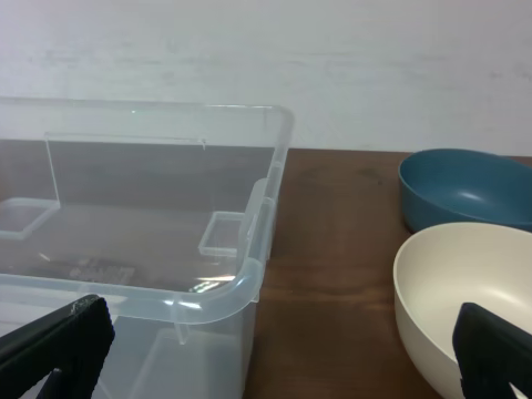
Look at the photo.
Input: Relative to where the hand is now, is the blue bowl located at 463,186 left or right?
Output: Going by the photo, right.
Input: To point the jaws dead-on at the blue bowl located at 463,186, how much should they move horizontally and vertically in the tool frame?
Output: Move 24.0 cm right and 10.8 cm down.
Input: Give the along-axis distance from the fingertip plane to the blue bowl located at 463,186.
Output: Estimated 35.9 cm.
